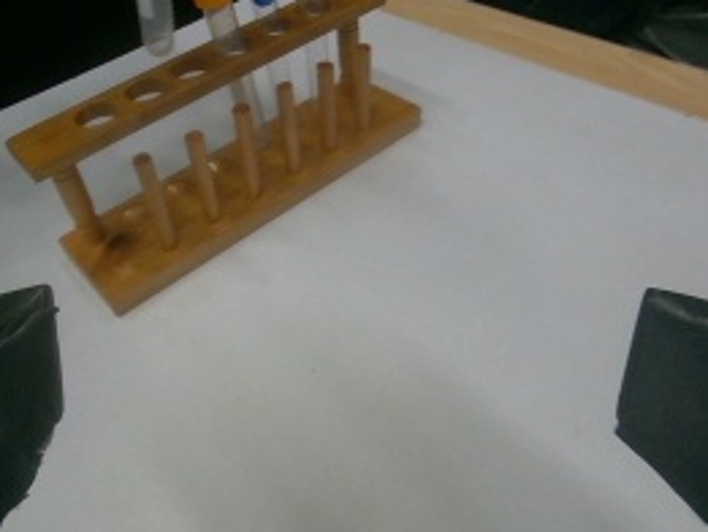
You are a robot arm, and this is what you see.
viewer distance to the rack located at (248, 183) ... 13 inches
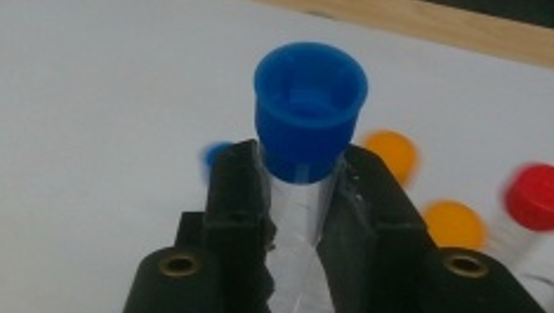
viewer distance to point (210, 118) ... 14 inches
